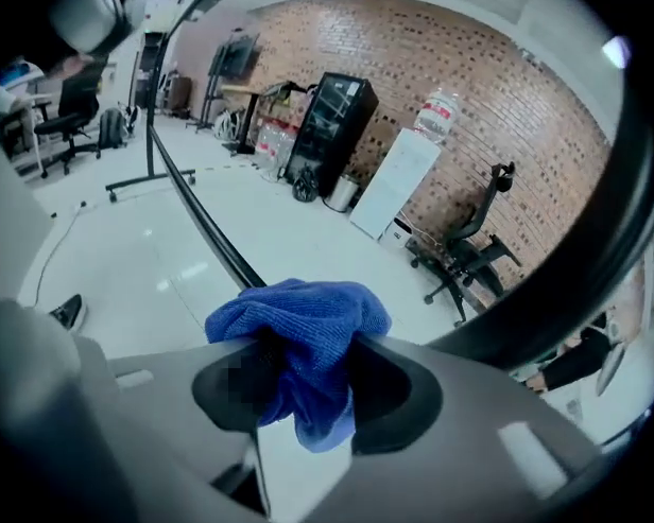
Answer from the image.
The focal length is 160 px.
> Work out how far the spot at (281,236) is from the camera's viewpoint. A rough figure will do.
around 80 centimetres
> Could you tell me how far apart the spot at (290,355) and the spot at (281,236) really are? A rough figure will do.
around 77 centimetres
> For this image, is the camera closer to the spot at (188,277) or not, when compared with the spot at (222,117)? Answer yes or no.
yes
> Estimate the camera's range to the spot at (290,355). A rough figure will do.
around 8 centimetres
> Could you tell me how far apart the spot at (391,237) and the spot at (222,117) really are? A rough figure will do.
around 247 centimetres
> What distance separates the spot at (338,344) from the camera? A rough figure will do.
around 8 centimetres
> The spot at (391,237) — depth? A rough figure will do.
around 116 centimetres
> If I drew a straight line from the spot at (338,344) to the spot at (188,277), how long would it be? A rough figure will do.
around 60 centimetres
